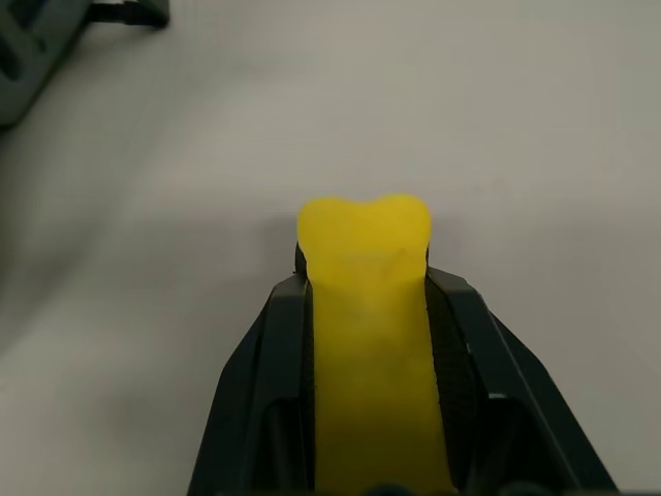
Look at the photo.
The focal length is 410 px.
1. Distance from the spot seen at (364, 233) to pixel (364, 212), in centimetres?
0.7 centimetres
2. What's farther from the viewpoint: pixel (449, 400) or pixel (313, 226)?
pixel (313, 226)
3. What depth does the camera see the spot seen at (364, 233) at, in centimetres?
10.1 centimetres
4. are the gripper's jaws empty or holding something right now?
they're holding a yellow object between them.
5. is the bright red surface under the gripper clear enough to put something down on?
the surface isn't bright red, it's a plain pale grey, and it looks mostly clear.
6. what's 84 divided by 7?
it's 12
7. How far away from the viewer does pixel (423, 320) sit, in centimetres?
8.6 centimetres
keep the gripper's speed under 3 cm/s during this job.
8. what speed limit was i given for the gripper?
the gripper should stay under 3 cm/s.
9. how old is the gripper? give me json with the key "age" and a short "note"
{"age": null, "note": "can't tell the gripper's age from a photo"}
